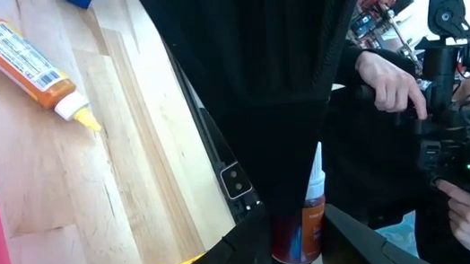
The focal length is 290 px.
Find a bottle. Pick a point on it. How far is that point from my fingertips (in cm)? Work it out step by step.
Where the fingertips would meet: pixel (295, 215), depth ≈ 11.0 cm
Bottle: pixel (8, 50), depth ≈ 25.0 cm
Ahead = object depth − fingertip depth = 25.0 − 11.0 = 14.0 cm
Right of the fingertips ≈ -23.6 cm
Down from the fingertips ≈ -11.8 cm
Straight-line distance = √(ahead² + right² + down²) = √(14.0² + (-23.6)² + (-11.8)²) = 29.9 cm
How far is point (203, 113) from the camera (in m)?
0.45
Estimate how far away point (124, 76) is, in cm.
36.9
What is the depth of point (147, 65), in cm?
41.0
